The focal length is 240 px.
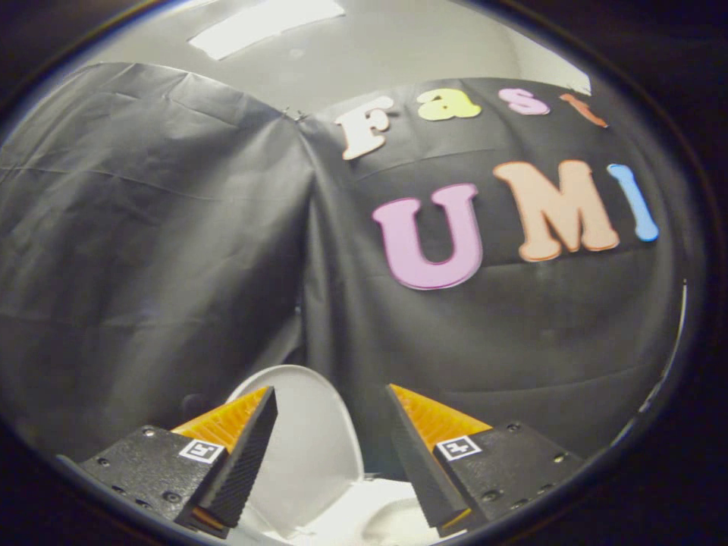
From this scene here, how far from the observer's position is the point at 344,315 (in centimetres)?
69.2

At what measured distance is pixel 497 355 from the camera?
516mm

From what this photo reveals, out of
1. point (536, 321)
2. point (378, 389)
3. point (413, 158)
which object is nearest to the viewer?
point (536, 321)

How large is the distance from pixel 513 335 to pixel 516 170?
1.806ft

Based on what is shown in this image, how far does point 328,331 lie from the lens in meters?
0.653

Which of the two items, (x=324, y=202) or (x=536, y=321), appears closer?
(x=536, y=321)

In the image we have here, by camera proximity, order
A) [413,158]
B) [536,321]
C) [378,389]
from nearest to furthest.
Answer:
[536,321] < [378,389] < [413,158]

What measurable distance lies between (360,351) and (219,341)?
380mm

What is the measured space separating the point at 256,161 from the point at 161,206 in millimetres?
403

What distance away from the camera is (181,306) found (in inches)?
15.60

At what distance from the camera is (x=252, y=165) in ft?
2.249

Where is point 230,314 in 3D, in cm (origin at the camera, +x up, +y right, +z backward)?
(-10.5, -29.4, -47.6)

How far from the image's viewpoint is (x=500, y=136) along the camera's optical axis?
613 mm

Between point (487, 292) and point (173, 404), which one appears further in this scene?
point (487, 292)

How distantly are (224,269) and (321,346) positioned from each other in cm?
34.1

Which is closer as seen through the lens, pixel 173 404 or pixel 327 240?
pixel 173 404

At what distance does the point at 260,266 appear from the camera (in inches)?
22.80

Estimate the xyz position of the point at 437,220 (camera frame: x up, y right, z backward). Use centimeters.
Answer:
(17.1, 21.3, -66.2)

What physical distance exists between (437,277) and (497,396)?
0.411 meters

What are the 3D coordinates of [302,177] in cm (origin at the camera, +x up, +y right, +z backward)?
(40.8, -21.5, -81.6)

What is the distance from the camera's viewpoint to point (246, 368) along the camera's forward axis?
1.504 ft

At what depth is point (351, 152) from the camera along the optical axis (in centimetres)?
83.8

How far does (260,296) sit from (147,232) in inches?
13.55
